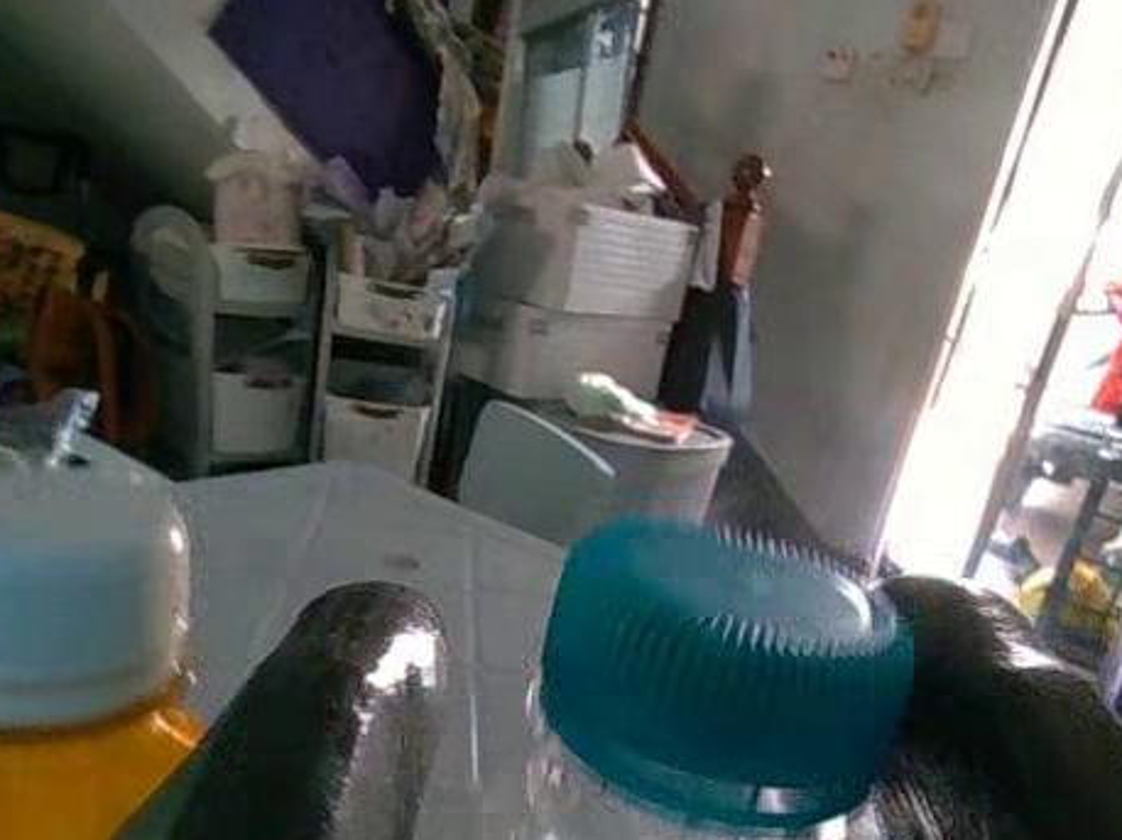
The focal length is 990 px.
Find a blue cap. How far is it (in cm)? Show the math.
Position in the image: (723, 664)
Opposite edges: (547, 627), (897, 732)
Apparent size = √((897 − 547)² + (732 − 627)²) = 365 px
Physical size ≈ 3.0 cm
Depth = focal length × physical size ÷ apparent size = 990 × 3.0 ÷ 365 = 8.1 cm
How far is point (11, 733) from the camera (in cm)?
9.8
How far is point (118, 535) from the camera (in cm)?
9.8
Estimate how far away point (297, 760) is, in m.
0.067
